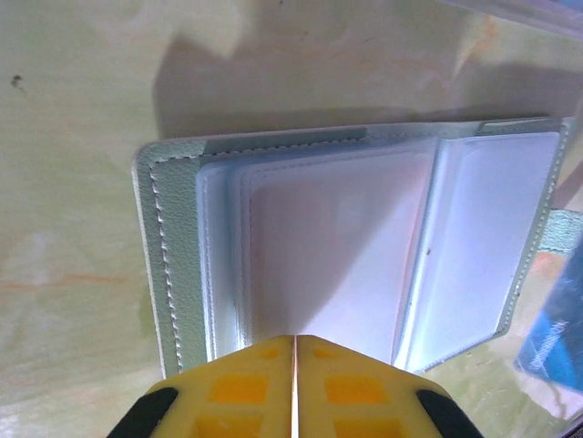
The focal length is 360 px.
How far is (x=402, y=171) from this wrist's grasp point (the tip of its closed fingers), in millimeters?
51

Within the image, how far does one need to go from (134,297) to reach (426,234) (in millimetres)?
85

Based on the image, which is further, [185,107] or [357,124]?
[357,124]

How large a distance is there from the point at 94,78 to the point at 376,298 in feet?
0.301

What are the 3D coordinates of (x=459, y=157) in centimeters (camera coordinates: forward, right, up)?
(10.7, 5.1, 1.8)

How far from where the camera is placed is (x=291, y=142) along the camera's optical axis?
8.5cm

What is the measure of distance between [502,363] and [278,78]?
0.214 m

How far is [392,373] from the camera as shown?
0.227 ft

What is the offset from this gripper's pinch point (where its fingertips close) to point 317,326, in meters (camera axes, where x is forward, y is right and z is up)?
(0.005, 0.006, 0.000)

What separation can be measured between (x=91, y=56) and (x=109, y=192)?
0.025m

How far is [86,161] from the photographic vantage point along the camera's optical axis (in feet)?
0.223

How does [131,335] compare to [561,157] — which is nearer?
[131,335]

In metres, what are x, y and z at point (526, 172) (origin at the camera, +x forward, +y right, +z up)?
(0.129, 0.085, 0.017)

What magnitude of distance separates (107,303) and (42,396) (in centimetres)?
2.6

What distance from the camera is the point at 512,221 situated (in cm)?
13.6

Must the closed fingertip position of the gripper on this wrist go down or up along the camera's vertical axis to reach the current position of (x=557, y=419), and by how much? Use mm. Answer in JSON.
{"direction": "down", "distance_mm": 151}

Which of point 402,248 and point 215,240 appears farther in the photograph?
point 402,248

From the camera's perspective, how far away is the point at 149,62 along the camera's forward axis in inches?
2.64

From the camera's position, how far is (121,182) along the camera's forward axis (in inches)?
2.85

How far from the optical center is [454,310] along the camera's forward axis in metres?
0.139

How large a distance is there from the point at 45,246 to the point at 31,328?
1.9cm

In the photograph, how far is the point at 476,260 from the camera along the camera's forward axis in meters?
0.134

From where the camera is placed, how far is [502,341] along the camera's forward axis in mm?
196

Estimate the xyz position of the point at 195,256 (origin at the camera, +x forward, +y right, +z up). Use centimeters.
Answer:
(8.1, -2.2, -0.9)

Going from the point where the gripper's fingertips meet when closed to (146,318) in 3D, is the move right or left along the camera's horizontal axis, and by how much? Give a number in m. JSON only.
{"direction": "left", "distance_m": 0.036}

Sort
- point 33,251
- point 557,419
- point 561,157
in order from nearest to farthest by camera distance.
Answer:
point 33,251 < point 561,157 < point 557,419

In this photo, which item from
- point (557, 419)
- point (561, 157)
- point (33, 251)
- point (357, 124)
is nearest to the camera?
point (33, 251)
